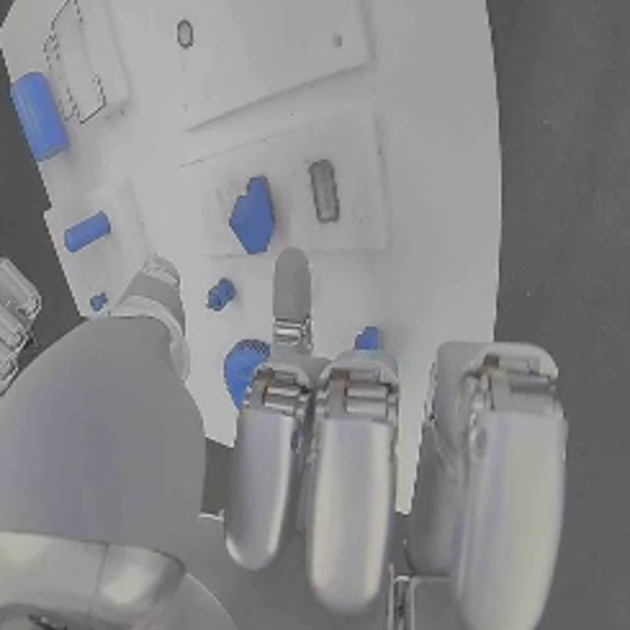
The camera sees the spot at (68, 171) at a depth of 0.245 meters.
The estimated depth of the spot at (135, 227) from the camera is 0.228 meters.
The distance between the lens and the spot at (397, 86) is 0.137 meters.
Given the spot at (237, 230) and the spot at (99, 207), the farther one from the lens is the spot at (99, 207).
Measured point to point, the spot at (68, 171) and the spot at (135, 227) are 0.101 meters apart.
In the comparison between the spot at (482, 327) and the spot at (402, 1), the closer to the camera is the spot at (402, 1).
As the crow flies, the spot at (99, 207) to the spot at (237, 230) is 0.144 meters.
